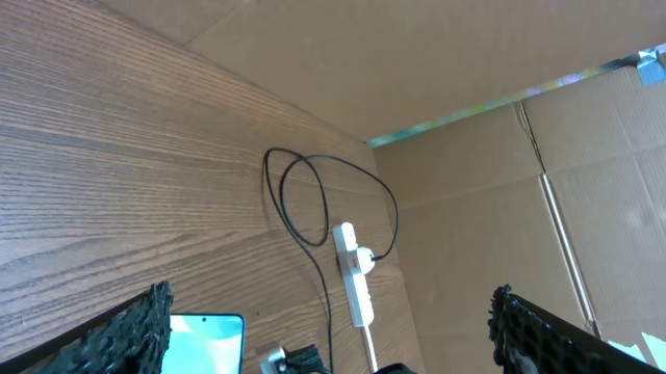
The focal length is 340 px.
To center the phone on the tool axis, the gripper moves 13.3 centimeters left and 22.8 centimeters down.
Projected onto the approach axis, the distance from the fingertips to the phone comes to 17.4 centimeters.
